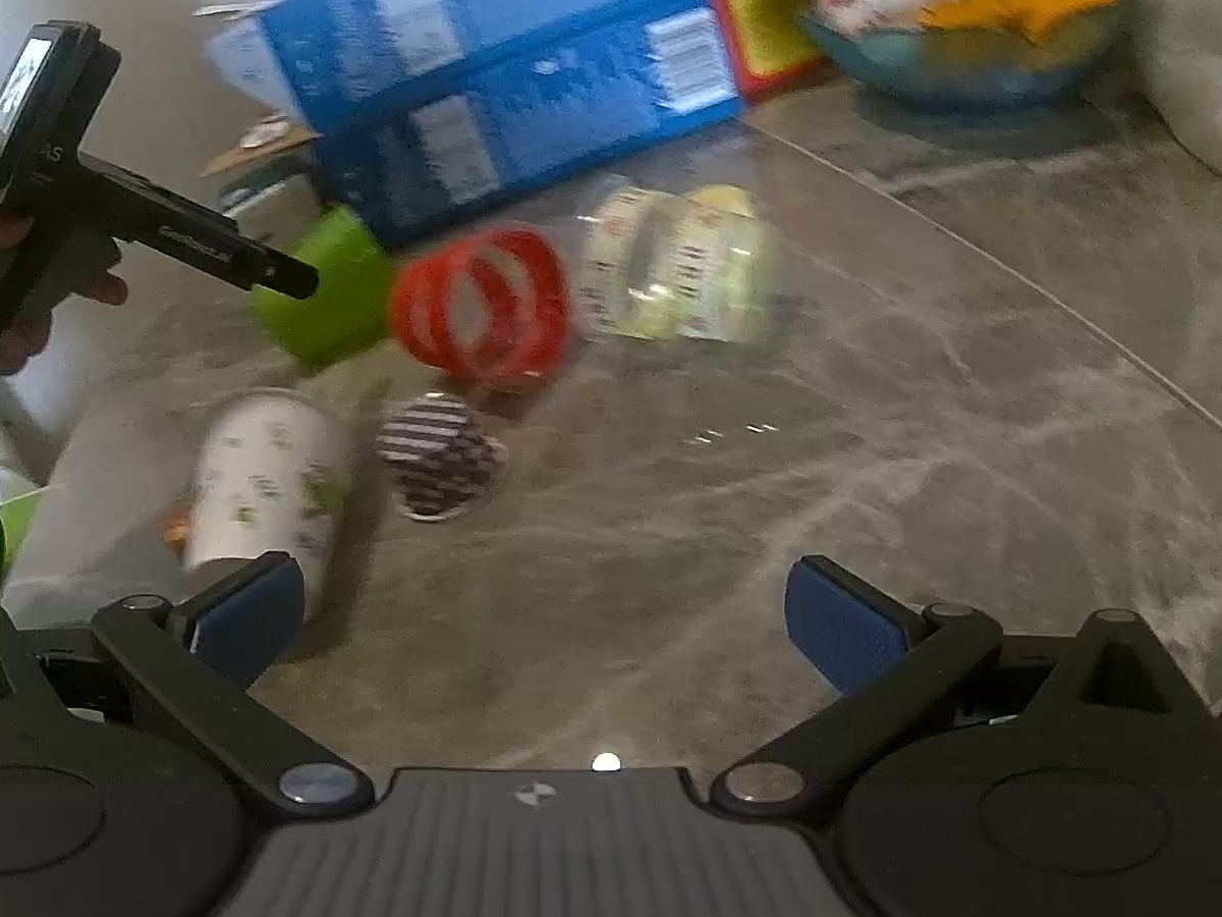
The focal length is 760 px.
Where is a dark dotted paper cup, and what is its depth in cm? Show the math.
Pixel: (438, 454)
Edge pixels: (393, 486), (479, 420)
Span in the image = √((479 - 393)² + (486 - 420)²) = 108 px
Actual span ≈ 4.6 cm
Depth = focal length · actual span / span in the image = 760 · 4.6 / 108 = 32.4 cm
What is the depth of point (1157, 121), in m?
0.337
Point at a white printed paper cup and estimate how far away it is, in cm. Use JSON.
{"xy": [265, 485], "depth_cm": 27.4}
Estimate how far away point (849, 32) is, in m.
0.405
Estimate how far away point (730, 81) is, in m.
0.536
